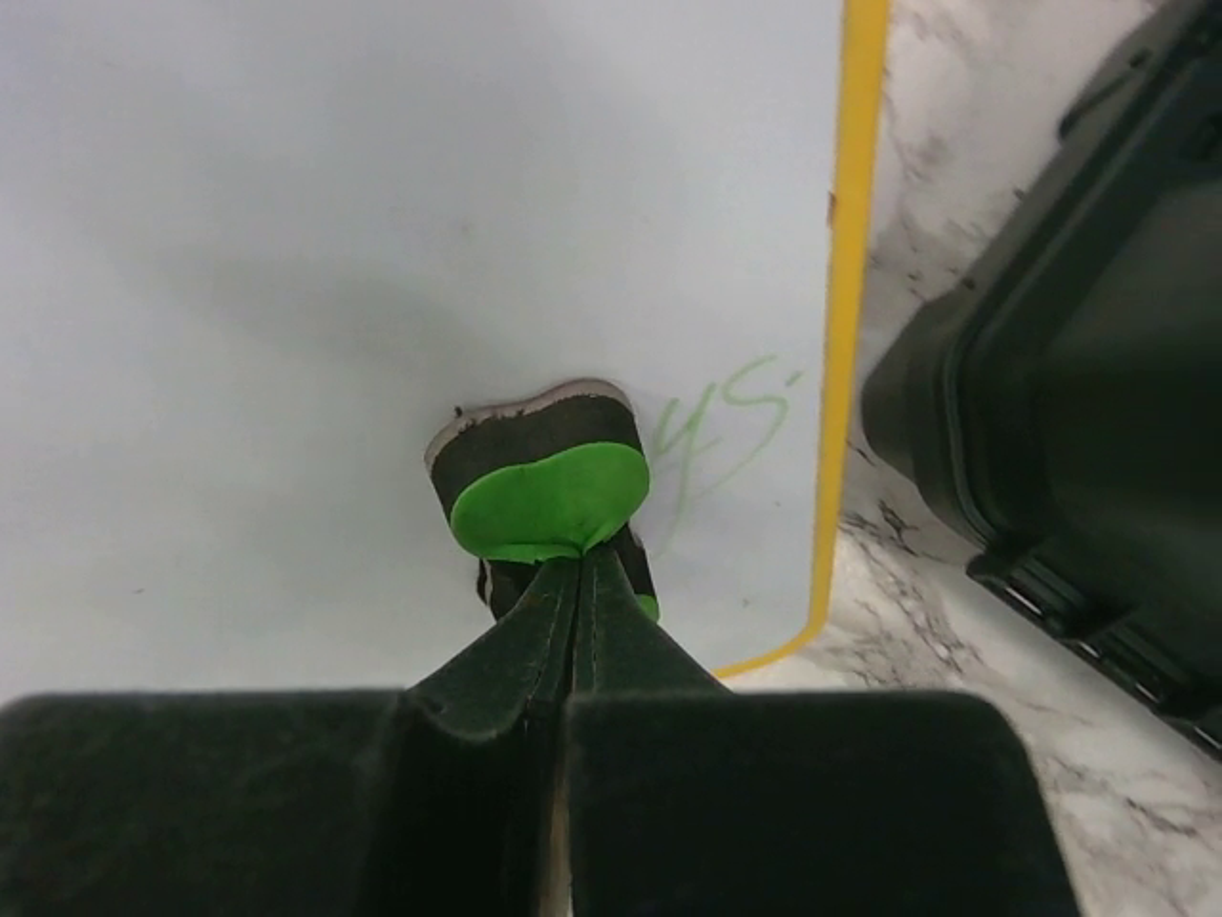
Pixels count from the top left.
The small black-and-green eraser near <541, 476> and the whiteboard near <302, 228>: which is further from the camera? the small black-and-green eraser
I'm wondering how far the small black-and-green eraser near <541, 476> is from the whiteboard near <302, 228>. 5.2 cm
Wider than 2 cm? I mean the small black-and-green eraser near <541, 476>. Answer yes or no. yes
